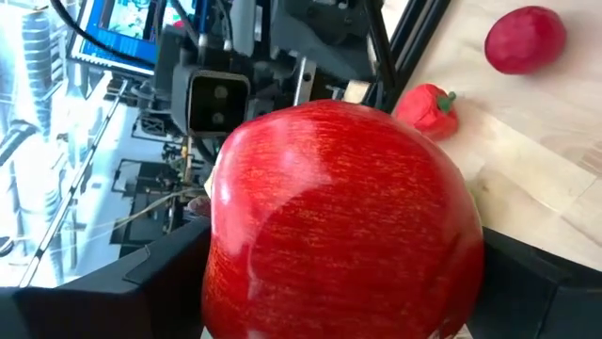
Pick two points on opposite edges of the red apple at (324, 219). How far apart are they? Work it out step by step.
Real size: about 6.3 cm
Edges: (213, 219), (477, 219)
Size in the image = 477 - 213 = 264 px
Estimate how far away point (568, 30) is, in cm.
30.3
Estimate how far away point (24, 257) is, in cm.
369.1
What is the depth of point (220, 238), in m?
0.069
